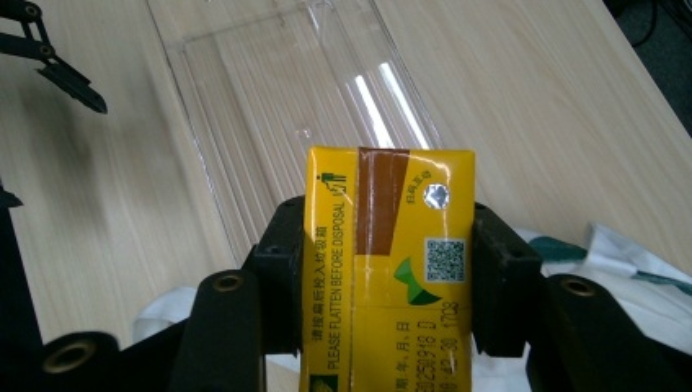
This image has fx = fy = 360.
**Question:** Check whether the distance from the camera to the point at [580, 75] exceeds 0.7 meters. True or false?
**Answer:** False.

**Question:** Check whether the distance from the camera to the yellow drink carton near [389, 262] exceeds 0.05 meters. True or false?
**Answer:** True.

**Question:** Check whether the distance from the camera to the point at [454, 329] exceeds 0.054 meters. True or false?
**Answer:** True.

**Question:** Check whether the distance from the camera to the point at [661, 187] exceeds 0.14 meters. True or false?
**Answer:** True.

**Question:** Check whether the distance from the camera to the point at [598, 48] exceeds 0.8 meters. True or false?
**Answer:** False.

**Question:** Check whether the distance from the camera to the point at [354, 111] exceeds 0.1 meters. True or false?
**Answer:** True.

